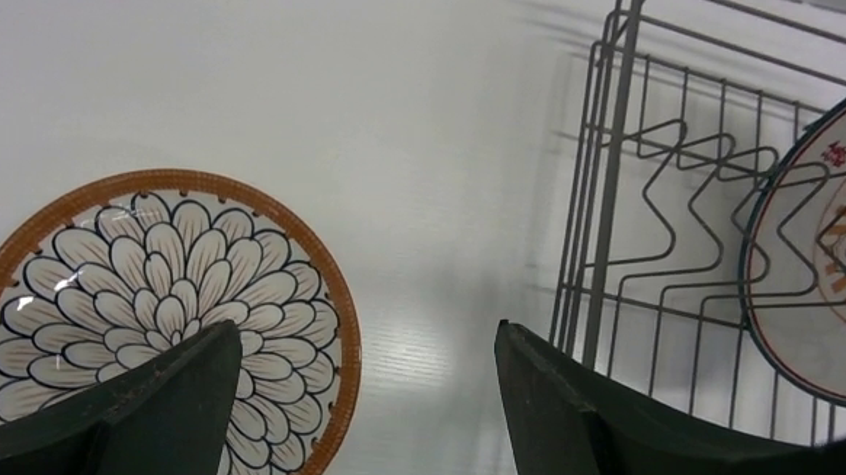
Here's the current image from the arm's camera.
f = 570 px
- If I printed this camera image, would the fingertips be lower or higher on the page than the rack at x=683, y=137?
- Lower.
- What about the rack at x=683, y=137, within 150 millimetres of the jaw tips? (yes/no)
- No.
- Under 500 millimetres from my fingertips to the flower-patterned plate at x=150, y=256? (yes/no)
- Yes.
